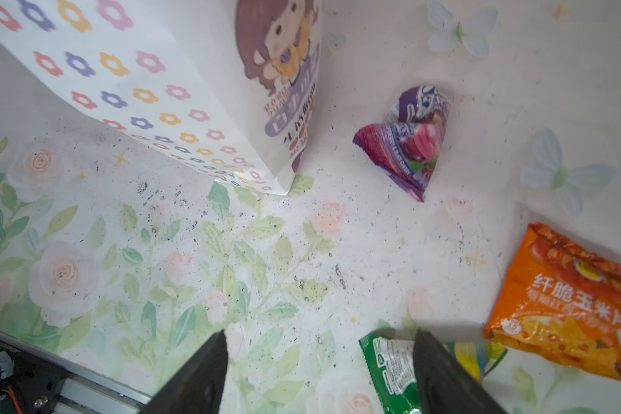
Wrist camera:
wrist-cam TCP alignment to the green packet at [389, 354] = Right by 3.2 in and down by 7.6 in.
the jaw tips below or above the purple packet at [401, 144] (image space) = Below.
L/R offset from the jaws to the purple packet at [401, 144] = Right by 3.8 in.
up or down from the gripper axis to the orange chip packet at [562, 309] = Down.
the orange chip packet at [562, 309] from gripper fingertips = 12.7 in.
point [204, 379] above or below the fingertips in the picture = Below.
